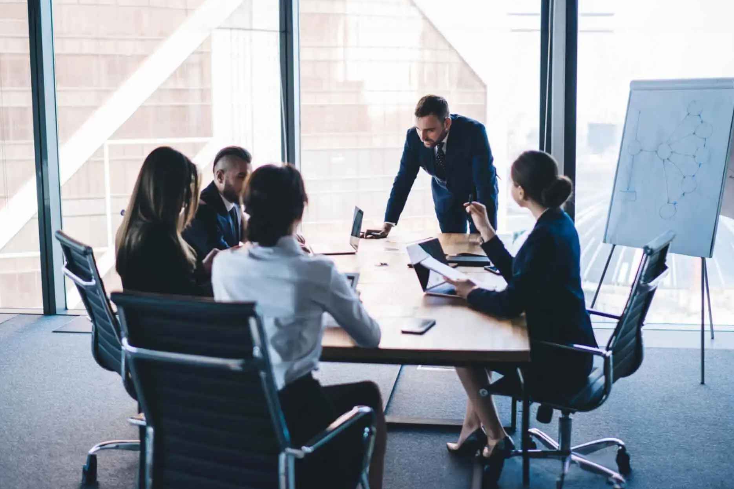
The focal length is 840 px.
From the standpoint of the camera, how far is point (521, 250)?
9.07 ft

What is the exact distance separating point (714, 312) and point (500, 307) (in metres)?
3.16

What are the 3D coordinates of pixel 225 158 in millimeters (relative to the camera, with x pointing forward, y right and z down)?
(3529, -595, -363)

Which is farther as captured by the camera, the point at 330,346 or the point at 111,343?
the point at 111,343

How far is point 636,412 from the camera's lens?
3775 millimetres

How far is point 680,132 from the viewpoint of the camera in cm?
431

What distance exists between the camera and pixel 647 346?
4787mm

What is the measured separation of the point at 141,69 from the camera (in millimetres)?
5606

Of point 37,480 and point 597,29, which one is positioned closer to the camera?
point 37,480

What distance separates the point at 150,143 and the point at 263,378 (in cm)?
418

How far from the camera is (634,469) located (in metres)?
3.16

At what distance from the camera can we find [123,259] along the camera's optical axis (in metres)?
2.59

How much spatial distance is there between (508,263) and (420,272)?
0.36 m

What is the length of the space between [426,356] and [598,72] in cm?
341

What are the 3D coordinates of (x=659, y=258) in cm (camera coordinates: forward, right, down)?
(277, 97, 5)

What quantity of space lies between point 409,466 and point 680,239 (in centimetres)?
198

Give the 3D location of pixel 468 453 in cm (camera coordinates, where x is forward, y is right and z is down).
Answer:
(329, 40, 82)

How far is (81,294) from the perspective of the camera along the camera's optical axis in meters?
2.81

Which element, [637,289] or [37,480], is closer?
[637,289]

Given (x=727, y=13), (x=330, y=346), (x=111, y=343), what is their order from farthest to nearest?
(x=727, y=13), (x=111, y=343), (x=330, y=346)

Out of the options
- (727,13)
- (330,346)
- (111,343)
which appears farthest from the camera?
(727,13)

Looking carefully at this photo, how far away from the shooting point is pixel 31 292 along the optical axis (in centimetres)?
582

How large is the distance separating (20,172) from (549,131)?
3519 mm
